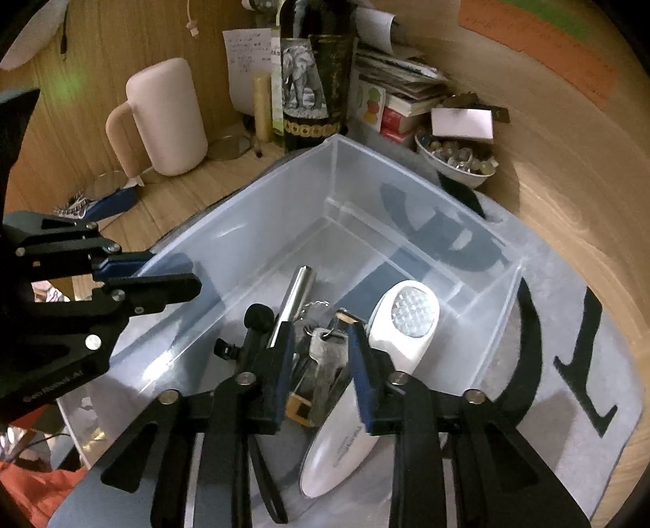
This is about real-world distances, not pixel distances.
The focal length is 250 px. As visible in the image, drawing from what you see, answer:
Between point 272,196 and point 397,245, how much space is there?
112 mm

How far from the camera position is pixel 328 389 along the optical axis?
14.0cm

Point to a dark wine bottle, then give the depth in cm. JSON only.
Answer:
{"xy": [314, 74], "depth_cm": 18.8}

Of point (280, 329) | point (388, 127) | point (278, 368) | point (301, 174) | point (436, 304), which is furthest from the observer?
point (388, 127)

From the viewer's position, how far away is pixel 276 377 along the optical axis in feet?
0.261

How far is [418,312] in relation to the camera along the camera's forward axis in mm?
145

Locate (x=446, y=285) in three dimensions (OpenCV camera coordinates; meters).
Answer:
(0.100, 0.017, 0.191)

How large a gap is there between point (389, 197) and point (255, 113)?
0.244 meters

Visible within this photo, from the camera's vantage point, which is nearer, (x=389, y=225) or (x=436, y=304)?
(x=436, y=304)

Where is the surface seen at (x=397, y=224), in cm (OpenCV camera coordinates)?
(5.8, -3.1, 19.5)

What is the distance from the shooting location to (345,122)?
0.261m

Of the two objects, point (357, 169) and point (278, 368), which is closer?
point (278, 368)

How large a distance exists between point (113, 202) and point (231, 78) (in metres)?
0.247

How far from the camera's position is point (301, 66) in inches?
7.14

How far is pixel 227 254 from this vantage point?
0.523 feet

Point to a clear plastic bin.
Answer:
(260, 202)

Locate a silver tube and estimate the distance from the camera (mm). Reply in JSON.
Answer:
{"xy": [299, 293], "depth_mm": 173}

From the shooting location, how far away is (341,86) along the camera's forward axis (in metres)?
0.209

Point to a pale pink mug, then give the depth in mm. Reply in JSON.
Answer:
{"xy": [165, 115], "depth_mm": 212}

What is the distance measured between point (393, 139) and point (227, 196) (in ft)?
0.664

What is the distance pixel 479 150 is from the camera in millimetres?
249
